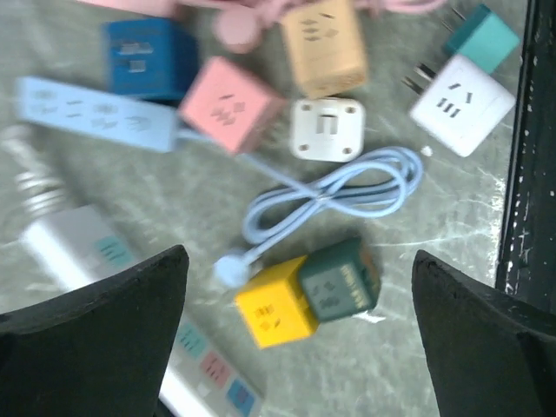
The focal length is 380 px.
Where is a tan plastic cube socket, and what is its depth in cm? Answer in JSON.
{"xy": [322, 35], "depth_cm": 28.2}
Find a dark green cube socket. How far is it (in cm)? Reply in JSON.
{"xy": [338, 273], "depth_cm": 32.1}
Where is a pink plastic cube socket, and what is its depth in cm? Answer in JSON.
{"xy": [233, 104], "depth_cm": 30.6}
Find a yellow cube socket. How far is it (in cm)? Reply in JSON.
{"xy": [271, 301], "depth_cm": 33.6}
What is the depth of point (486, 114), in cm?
27.7
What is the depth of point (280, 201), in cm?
36.0
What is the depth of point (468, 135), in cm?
28.2
